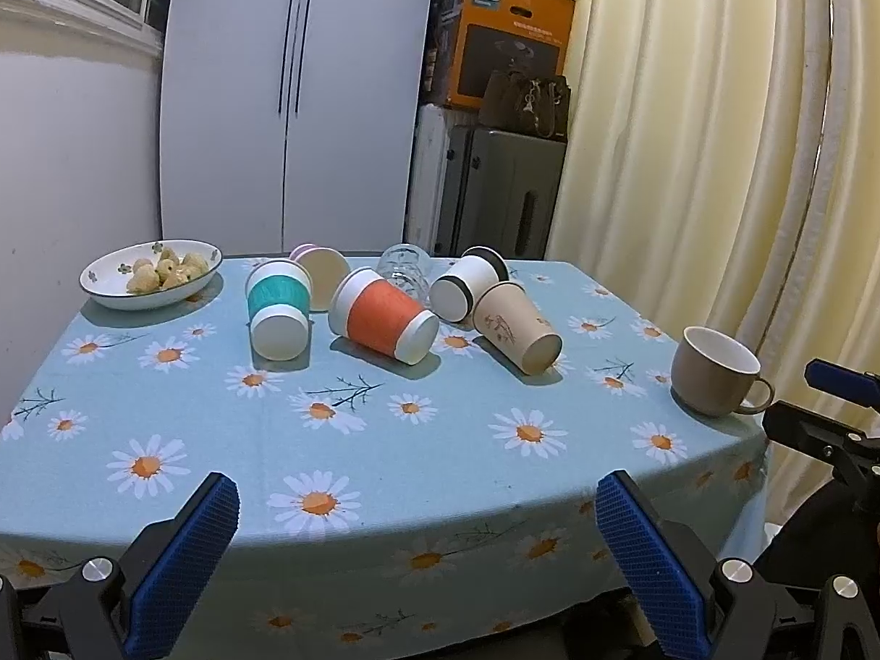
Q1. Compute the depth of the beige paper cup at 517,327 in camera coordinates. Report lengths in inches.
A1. 17.3 inches.

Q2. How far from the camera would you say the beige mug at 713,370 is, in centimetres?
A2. 38.2 centimetres.

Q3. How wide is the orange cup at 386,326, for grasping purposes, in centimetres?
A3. 6.6 centimetres.

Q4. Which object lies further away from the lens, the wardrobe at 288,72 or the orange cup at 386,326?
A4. The wardrobe.

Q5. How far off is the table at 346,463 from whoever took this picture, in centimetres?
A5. 31.6 centimetres.

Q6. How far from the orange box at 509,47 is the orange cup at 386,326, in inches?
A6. 55.1 inches.

